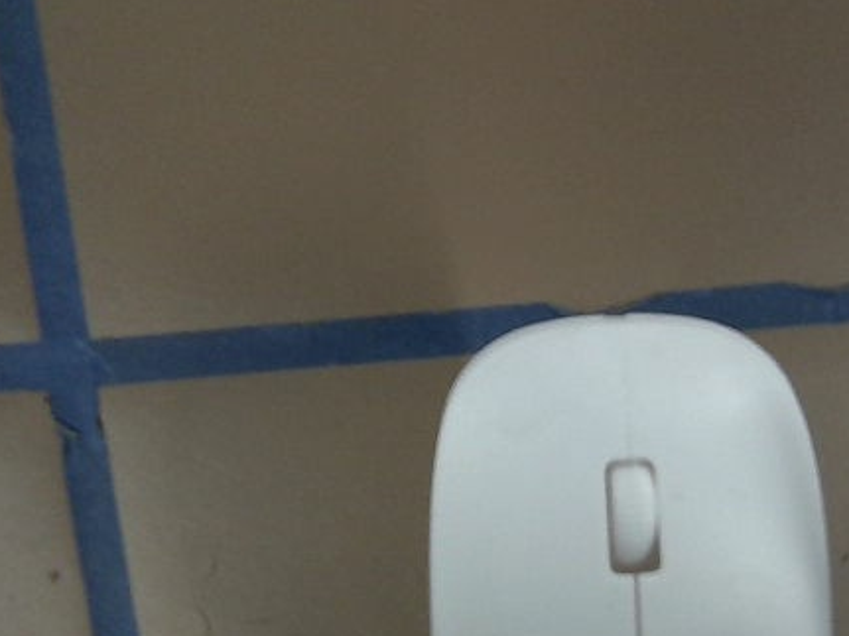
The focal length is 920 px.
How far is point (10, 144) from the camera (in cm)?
18.8
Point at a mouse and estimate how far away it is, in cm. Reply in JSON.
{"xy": [631, 577], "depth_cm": 14.0}
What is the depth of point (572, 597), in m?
0.14
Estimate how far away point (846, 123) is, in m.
0.20
